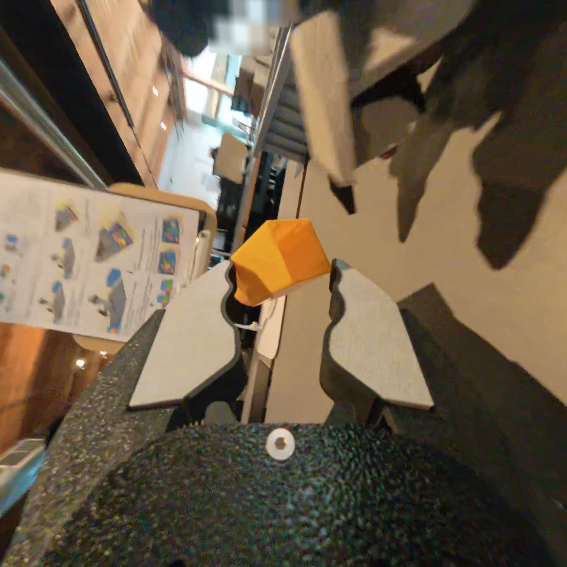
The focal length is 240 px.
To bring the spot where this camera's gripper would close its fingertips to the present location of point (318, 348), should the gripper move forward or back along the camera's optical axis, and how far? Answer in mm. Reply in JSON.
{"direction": "forward", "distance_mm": 123}

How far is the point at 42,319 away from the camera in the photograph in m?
0.466

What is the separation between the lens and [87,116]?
2.803 metres

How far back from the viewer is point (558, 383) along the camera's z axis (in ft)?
0.286

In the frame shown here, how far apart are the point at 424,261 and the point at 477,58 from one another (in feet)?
0.423

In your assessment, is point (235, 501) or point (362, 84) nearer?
point (235, 501)

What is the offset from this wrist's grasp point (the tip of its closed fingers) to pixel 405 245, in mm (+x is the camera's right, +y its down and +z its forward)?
(89, -16, 30)

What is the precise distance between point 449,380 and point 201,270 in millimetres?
465

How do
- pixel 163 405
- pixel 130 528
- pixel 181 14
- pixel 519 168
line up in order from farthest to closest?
pixel 181 14
pixel 519 168
pixel 163 405
pixel 130 528

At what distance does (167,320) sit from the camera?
0.085 meters

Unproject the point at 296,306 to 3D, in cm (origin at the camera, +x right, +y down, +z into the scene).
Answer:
(1.9, 3.4, 35.9)

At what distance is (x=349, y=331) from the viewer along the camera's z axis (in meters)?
0.080

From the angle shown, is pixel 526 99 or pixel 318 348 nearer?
pixel 526 99

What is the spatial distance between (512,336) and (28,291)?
2.297 ft

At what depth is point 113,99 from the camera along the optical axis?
173.81 inches

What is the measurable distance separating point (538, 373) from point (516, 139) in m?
0.110

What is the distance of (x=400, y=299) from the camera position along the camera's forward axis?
167 mm

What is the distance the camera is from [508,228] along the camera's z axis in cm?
11.3

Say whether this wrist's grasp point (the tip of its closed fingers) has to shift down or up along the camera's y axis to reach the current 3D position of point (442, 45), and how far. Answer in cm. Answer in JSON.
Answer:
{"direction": "up", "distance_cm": 14.2}

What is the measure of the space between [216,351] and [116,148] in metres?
4.473

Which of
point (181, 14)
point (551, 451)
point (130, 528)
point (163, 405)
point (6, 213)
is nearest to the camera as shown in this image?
point (130, 528)

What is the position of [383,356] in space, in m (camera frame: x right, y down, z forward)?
(0.030, 0.022, 0.072)

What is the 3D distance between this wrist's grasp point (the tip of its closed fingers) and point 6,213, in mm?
642

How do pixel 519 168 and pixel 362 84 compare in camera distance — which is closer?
pixel 362 84

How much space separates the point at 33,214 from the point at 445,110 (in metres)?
0.675

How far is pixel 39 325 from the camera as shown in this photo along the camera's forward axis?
18.31 inches

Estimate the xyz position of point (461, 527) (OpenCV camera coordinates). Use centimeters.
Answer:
(2.9, 4.0, 3.9)
